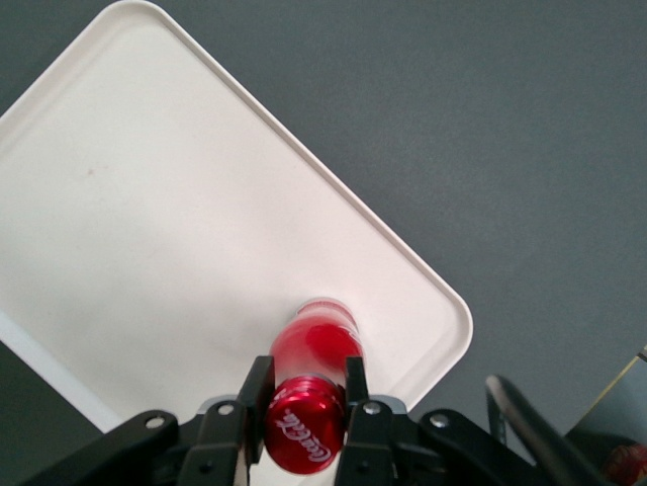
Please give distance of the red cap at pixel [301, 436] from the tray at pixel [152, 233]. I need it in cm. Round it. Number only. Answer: 23
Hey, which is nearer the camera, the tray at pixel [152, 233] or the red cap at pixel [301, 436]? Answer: red cap
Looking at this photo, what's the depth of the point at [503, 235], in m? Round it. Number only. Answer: 0.31
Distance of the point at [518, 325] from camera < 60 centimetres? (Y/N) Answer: Y
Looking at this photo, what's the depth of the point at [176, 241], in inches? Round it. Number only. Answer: 12
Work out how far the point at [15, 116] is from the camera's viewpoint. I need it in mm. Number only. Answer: 290
